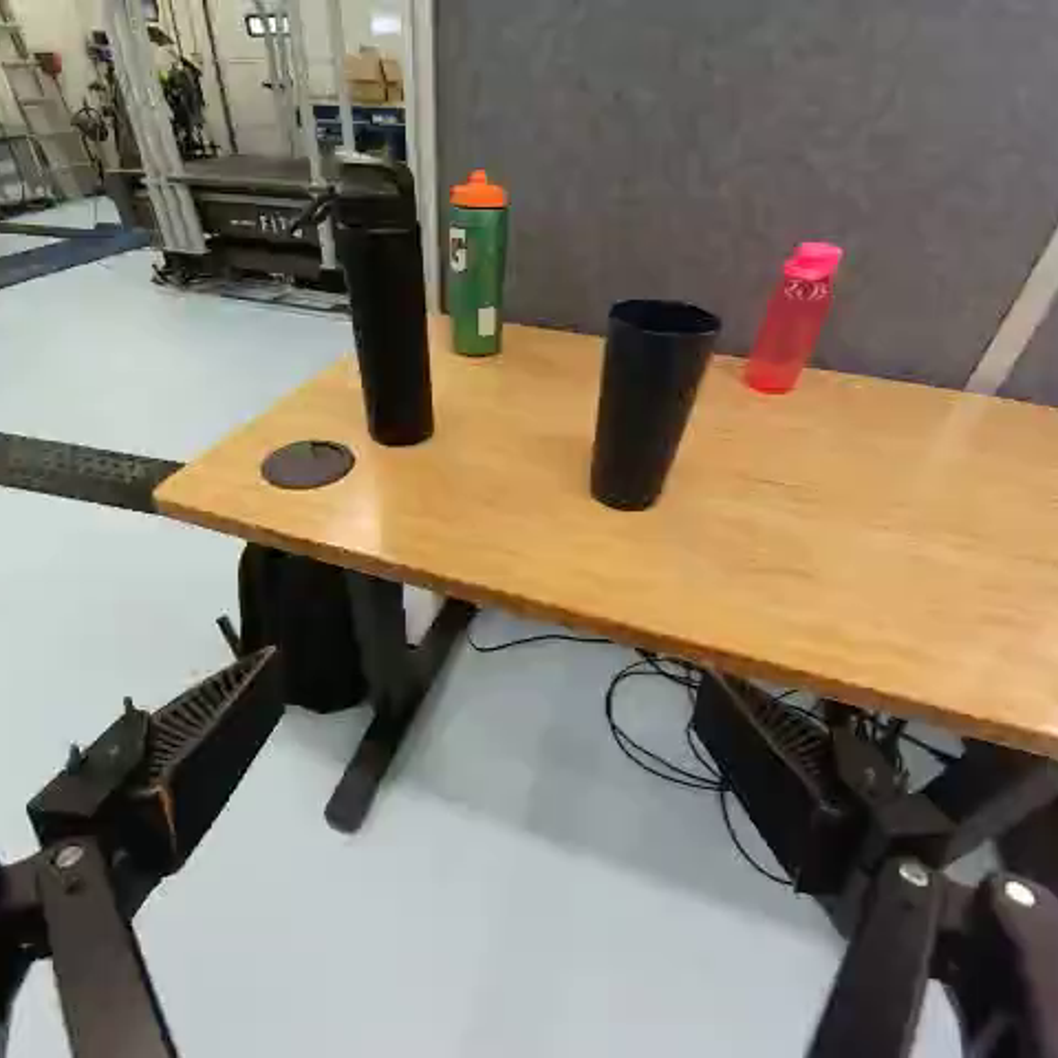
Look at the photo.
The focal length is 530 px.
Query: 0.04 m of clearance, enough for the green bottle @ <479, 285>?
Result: no
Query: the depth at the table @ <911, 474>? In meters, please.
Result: 0.549 m
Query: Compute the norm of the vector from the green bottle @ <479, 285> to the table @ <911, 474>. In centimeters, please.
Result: 54.8 cm
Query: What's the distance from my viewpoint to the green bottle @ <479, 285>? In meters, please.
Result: 0.692 m
